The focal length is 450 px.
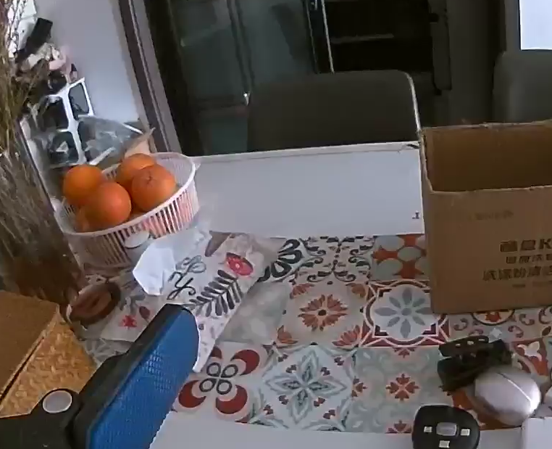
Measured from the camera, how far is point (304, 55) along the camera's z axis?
5.510ft

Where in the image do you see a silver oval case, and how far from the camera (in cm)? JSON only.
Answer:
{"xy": [506, 397], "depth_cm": 30.8}

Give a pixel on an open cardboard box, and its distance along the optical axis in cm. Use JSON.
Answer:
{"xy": [539, 225], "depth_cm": 33.9}

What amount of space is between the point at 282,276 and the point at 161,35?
1586mm

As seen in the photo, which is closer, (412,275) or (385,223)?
(412,275)

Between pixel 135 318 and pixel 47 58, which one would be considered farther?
pixel 47 58

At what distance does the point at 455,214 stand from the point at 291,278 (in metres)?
0.25

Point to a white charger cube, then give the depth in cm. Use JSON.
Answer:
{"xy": [548, 443], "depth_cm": 26.0}

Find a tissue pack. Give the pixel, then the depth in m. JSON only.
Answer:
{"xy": [213, 276], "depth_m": 0.496}

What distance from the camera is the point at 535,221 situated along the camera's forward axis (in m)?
0.34

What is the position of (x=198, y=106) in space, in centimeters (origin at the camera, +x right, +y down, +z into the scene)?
(-36.3, -51.9, 195.4)

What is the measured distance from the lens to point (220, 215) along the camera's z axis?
2.364 ft

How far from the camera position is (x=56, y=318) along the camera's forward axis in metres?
0.44

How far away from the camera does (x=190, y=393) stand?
0.43 metres

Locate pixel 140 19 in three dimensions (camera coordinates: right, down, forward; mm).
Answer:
(-620, -834, 1703)

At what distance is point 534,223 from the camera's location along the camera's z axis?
0.34 metres

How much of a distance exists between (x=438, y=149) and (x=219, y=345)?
0.33 m

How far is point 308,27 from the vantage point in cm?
160.0

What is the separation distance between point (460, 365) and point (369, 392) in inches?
3.47

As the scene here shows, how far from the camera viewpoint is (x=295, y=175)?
78.0 centimetres

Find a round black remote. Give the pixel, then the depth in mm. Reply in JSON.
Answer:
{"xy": [446, 434], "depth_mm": 300}

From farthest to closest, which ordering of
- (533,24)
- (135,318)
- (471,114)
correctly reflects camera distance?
(471,114) > (533,24) > (135,318)
